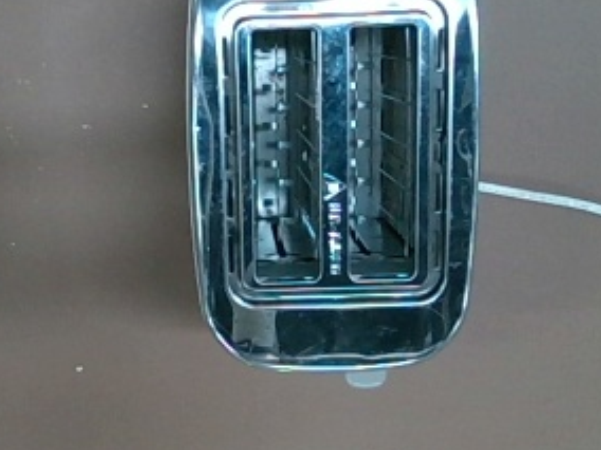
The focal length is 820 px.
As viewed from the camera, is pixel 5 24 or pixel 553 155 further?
pixel 553 155

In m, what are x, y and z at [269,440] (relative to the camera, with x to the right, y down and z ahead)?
(-0.027, 0.174, 0.677)

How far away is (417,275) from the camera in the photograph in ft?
1.531

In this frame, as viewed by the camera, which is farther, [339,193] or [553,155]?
[553,155]

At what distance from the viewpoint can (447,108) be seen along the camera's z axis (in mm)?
446

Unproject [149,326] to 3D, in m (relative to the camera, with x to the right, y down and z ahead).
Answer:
(-0.121, 0.080, 0.645)

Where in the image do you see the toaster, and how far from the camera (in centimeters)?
(333, 165), 44.8 centimeters

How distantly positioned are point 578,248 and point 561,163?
0.068m

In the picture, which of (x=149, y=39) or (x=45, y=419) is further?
(x=45, y=419)

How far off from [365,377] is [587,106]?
0.911 ft

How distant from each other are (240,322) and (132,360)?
0.223 m

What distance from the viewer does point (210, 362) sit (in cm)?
65.7

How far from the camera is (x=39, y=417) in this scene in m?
0.654

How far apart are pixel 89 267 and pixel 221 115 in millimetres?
248

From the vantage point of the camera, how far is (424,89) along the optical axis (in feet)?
1.456

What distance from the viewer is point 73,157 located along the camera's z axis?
609 mm

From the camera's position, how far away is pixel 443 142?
17.85 inches

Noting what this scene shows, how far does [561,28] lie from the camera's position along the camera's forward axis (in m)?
0.621
